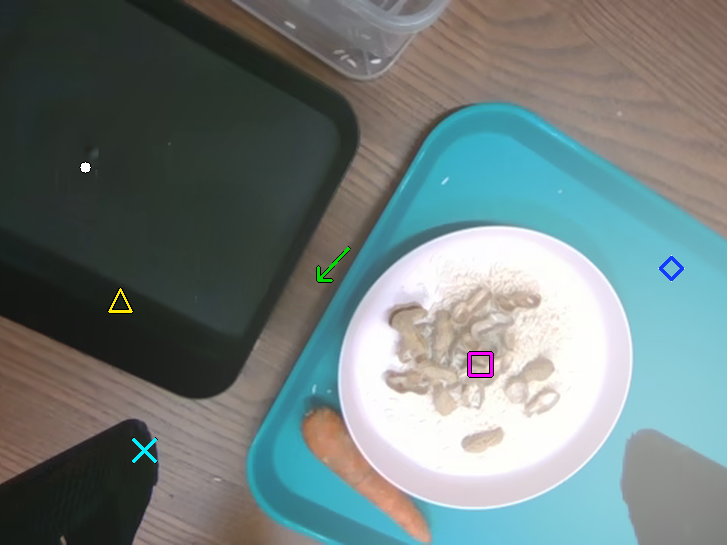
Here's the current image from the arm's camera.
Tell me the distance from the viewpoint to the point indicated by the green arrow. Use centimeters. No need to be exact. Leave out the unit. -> 31
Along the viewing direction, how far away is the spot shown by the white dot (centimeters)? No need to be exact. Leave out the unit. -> 29
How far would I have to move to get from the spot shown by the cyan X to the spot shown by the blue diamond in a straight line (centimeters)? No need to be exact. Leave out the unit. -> 33
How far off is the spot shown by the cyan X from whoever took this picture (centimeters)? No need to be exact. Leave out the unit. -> 9
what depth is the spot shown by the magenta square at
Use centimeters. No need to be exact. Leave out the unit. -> 29
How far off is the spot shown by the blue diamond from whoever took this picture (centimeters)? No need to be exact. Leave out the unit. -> 31
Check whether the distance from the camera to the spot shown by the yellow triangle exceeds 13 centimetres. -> yes
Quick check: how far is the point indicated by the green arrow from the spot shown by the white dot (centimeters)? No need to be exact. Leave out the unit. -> 15
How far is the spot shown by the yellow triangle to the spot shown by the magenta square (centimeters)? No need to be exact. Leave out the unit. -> 22
